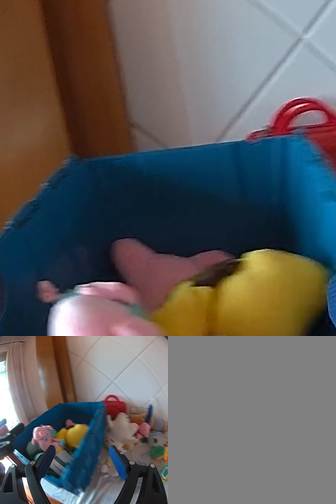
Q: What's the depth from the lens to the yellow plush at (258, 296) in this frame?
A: 355 mm
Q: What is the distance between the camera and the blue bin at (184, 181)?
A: 661 mm
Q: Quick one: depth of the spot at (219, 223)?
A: 675 mm
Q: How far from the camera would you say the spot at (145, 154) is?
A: 657 mm
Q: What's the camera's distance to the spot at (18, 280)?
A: 421 mm
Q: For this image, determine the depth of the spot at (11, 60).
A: 771 mm
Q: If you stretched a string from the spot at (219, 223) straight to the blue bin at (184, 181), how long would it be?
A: 98 mm
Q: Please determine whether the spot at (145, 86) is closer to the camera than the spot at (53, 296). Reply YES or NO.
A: NO
